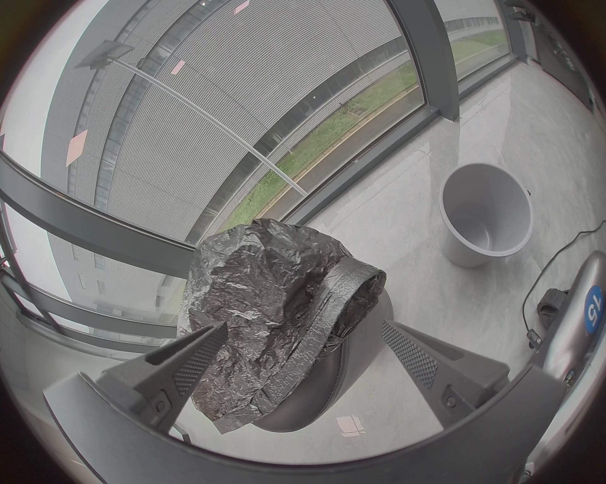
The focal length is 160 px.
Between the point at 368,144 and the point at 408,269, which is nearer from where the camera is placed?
the point at 408,269

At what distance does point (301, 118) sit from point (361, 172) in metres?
0.354

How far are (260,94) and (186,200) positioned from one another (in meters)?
0.465

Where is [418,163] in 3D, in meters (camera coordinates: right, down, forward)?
(0.487, -0.341, 0.562)

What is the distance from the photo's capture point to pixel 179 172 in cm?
45.9

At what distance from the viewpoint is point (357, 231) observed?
64.1 cm

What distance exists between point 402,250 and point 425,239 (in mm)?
89

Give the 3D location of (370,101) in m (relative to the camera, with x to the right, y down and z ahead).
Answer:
(0.272, -0.570, 0.499)

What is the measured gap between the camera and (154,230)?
56.4 cm

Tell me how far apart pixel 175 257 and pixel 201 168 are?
0.449 meters

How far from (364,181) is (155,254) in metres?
1.007

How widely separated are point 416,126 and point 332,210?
0.577 m

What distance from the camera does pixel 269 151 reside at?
0.540 metres

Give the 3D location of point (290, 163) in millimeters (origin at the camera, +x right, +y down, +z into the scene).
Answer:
(-51, -317, 611)

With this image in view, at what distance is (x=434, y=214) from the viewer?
478 mm

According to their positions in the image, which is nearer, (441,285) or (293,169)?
(441,285)

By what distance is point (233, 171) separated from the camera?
21.48 inches

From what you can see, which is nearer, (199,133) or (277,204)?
(199,133)

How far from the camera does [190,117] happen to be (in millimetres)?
354

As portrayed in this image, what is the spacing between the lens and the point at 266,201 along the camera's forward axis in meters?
0.704

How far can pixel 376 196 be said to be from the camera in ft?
2.088
